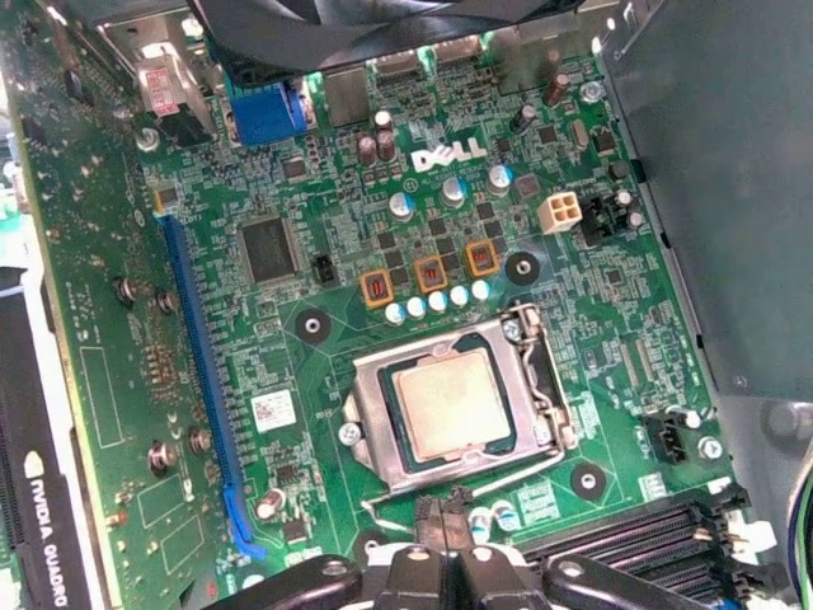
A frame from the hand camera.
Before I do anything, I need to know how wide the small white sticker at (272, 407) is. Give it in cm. Approx. 1.3 centimetres
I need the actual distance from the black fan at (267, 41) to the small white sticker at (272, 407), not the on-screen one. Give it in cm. Approx. 10.8 centimetres
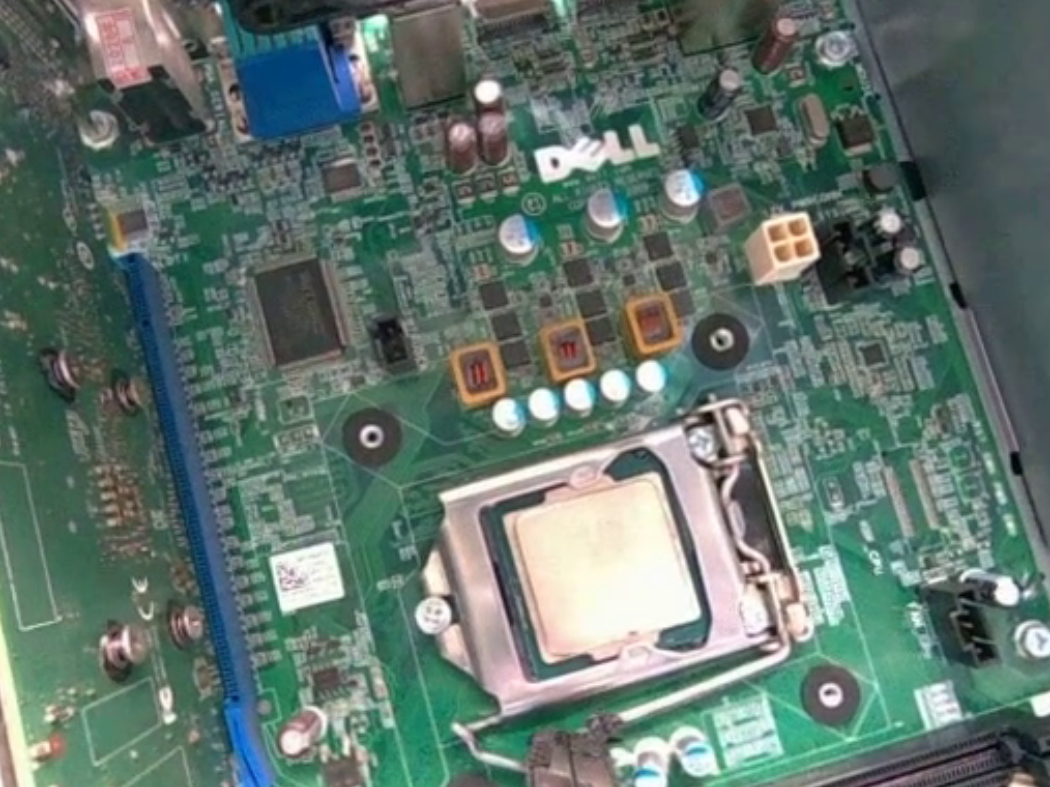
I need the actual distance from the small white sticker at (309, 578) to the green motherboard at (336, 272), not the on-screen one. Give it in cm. Approx. 6.3 centimetres
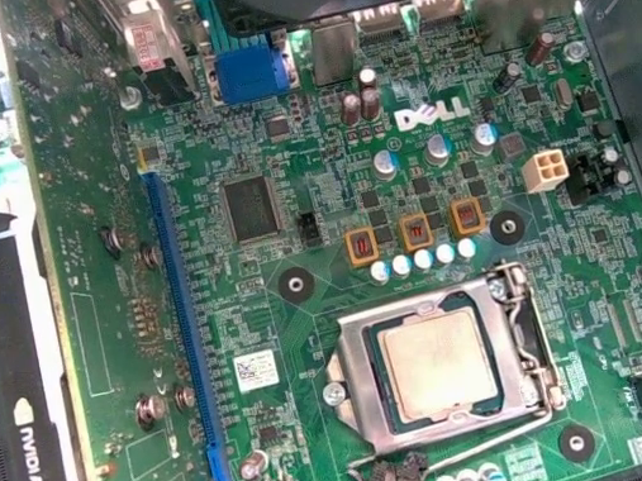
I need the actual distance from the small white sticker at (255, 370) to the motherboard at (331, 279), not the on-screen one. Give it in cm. Approx. 3.9 centimetres
